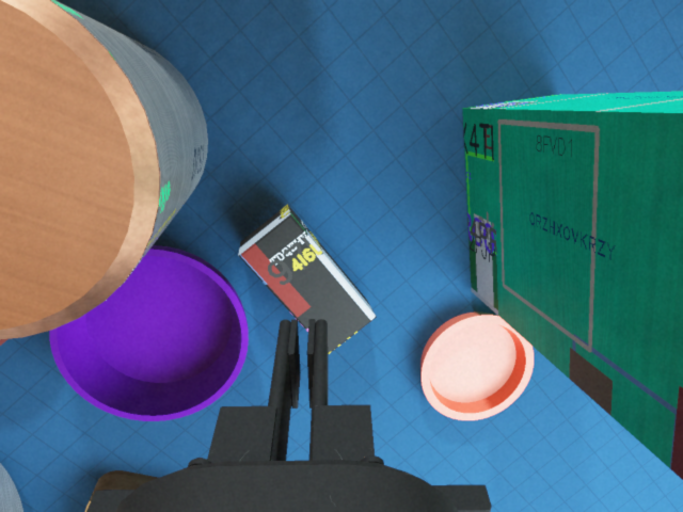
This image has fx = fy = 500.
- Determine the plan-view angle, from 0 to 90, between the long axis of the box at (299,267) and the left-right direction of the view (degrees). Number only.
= 53
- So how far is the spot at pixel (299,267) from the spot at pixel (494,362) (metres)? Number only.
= 0.119
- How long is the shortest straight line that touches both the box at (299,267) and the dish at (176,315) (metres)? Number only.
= 0.011
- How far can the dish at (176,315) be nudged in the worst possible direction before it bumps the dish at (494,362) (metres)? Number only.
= 0.085
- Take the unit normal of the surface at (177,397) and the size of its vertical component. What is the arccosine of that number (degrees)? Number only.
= 74
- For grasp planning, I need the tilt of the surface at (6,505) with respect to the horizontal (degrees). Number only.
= 90
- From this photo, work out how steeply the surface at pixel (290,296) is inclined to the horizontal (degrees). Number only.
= 0
